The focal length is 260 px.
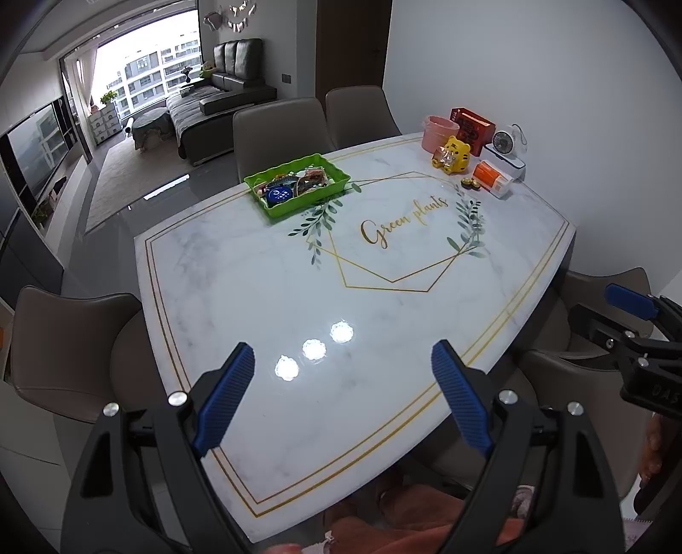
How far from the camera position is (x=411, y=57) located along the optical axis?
0.94 meters

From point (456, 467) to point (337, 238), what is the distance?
0.70 m

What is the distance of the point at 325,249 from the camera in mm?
575

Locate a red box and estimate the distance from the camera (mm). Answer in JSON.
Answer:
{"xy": [473, 123], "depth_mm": 843}

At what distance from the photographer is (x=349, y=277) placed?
0.53 meters

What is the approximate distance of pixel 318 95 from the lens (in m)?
2.02

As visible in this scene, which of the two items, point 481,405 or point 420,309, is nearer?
point 481,405

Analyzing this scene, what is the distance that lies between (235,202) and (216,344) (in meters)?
0.41

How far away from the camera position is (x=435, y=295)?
51.6cm

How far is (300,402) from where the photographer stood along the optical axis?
1.264 ft

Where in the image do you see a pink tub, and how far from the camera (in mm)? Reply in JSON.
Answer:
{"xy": [439, 132], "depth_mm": 804}

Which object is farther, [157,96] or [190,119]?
[157,96]

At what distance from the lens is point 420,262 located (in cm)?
56.6

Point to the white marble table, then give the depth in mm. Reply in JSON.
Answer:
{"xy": [255, 289], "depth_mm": 505}

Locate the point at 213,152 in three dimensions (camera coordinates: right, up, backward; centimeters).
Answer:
(-125.8, 121.8, -213.8)

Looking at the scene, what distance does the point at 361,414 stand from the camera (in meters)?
0.38

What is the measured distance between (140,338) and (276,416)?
0.68 meters

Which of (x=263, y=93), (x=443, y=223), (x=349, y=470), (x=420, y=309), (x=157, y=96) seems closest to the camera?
(x=349, y=470)

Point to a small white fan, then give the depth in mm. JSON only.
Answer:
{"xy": [507, 145], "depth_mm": 795}

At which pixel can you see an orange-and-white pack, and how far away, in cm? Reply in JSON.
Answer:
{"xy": [492, 179], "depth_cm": 73.0}

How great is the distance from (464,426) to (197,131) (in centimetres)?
260.3

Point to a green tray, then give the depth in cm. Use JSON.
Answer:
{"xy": [307, 200], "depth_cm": 64.2}

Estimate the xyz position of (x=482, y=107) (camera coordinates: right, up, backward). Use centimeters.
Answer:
(60.6, 73.1, -83.4)
